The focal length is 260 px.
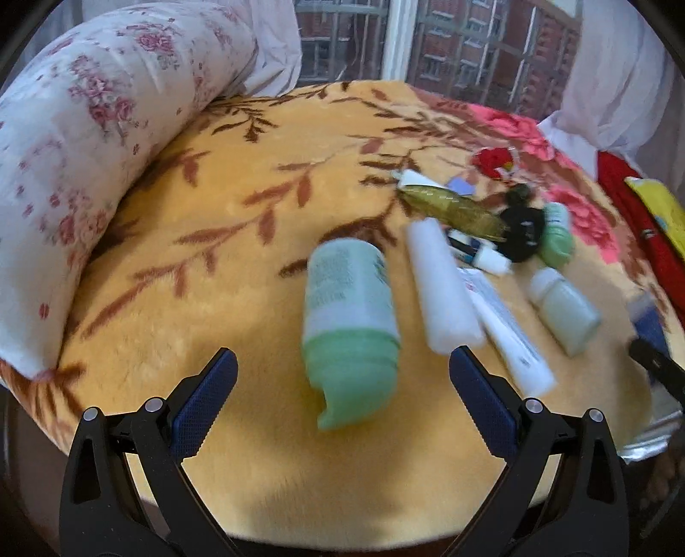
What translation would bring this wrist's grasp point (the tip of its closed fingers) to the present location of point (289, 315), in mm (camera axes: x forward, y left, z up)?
(27, 33, 12)

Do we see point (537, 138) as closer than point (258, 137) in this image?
No

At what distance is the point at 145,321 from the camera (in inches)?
5.35

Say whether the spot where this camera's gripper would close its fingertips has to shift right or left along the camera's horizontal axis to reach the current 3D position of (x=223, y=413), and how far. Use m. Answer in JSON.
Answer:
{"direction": "left", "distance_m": 0.062}

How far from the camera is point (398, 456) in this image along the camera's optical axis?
109mm

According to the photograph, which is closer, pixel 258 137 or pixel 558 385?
pixel 558 385

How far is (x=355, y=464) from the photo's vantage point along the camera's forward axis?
106mm

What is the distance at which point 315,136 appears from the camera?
0.325 m

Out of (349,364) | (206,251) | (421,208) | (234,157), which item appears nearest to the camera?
(349,364)

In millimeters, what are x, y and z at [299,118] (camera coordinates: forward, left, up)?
(368, 73, 261)

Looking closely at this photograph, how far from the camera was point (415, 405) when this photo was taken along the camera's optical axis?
125mm

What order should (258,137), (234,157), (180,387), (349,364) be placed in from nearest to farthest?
(180,387)
(349,364)
(234,157)
(258,137)

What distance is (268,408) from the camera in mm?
118

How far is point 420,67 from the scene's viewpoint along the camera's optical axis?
513mm

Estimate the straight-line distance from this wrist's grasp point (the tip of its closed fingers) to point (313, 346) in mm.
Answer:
25

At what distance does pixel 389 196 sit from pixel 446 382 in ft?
0.614

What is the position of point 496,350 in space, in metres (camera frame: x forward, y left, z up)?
(0.144, -0.097, -0.046)

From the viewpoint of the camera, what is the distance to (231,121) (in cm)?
33.9

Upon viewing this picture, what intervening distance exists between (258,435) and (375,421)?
0.194 ft

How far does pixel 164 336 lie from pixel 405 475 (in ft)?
0.522

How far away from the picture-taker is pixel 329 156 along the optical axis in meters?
0.288

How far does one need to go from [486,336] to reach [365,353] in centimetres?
9.7

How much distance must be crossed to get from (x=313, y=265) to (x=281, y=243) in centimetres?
7.4

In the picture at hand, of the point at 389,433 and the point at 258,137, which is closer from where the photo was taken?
the point at 389,433

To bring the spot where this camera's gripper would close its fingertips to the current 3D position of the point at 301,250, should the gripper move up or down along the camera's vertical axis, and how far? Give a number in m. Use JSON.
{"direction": "up", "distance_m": 0.056}

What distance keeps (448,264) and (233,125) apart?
1.195 feet

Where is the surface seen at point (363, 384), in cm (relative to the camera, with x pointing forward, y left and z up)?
(10.3, -0.8, -4.4)
